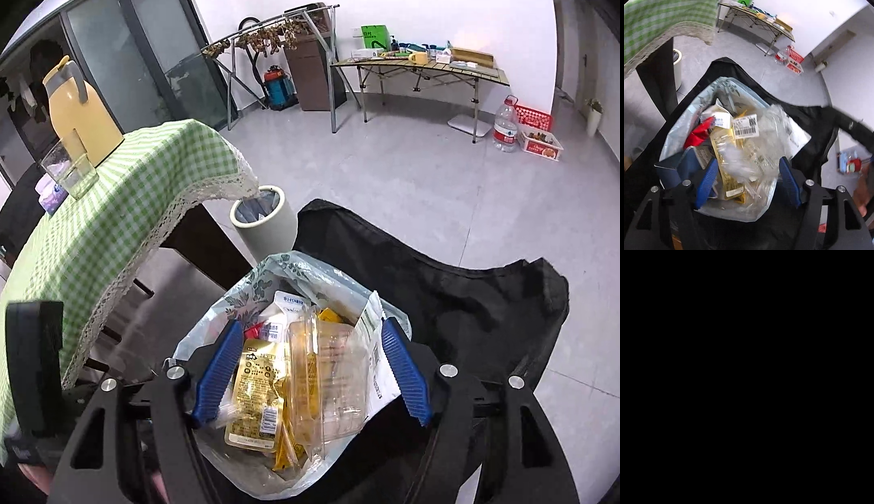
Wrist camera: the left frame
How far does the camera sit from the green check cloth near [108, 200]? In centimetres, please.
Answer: 20.9 centimetres
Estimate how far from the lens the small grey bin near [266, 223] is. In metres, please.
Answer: 0.793 metres
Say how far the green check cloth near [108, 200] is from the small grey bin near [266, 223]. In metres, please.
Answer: 0.592 metres
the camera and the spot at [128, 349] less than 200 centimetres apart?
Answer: yep
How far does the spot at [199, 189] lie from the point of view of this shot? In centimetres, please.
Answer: 32.3 centimetres
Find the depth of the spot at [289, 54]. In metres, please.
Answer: 1.562 metres
